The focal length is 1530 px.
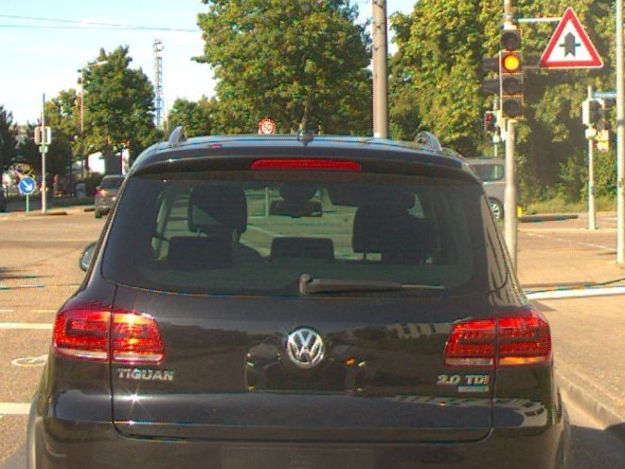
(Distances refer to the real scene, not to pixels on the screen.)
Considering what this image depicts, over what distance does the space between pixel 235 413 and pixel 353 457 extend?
1.27 ft

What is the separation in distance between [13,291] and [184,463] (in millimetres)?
16184

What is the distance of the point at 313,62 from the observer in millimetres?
66514

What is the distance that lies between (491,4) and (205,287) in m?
45.3

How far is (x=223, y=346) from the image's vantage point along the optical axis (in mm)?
4644

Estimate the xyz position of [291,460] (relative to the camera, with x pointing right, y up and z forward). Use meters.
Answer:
(-0.06, -0.64, 4.60)

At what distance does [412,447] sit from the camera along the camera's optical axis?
4827 mm

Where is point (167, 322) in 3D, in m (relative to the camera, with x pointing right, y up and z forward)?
(-0.44, -0.25, 4.70)

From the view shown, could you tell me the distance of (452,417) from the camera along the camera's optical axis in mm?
4669

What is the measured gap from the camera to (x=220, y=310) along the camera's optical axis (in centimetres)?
462

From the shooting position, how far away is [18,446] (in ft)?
29.1

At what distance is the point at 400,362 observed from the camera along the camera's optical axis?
4759 millimetres

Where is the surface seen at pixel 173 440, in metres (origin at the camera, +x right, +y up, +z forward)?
(-0.41, -0.58, 4.60)

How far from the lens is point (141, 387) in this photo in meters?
4.62

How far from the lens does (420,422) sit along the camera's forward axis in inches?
182
